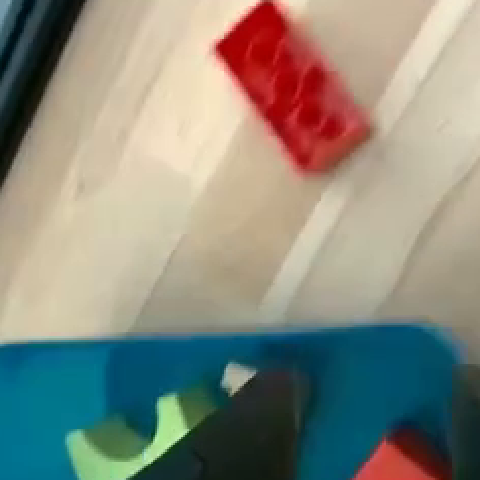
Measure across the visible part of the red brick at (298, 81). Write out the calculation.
Real size ≈ 3.3 cm
Endpoints: (256, 115), (325, 61)
Size in the image = sqrt((325 - 256)^2 + (115 - 61)^2) = 88 px
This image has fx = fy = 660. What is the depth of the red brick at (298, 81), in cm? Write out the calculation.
Depth = focal length * real size / size in the image = 660 * 3.3 / 88 = 24.8 cm
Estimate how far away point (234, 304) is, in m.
0.29
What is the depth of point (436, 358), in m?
0.26
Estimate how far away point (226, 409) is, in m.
0.09
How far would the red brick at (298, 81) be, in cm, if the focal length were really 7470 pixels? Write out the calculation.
Depth = focal length * real size / size in the image = 7470 * 3.3 / 88 = 280.1 cm
